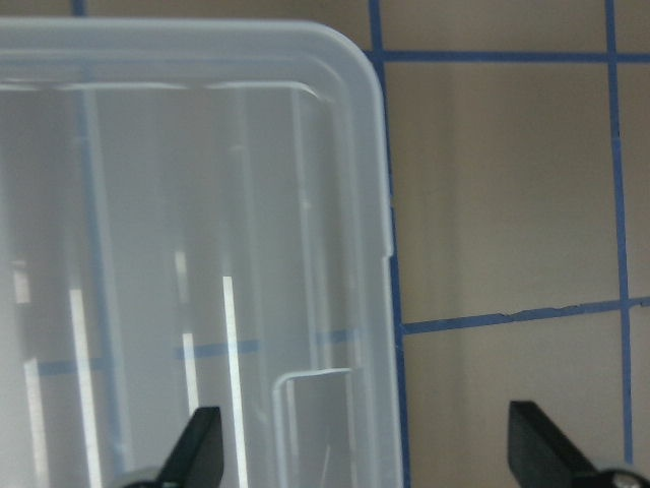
depth reading for the spot at (343, 107) ... 40.6cm
distance between the spot at (470, 129) and the spot at (532, 197) ... 8.8cm
camera range to the spot at (4, 176) ... 35.4cm
est. distance the spot at (4, 176) to the spot at (591, 51) ... 52.3cm
the spot at (257, 464) distance from the spot at (343, 107) ... 31.5cm
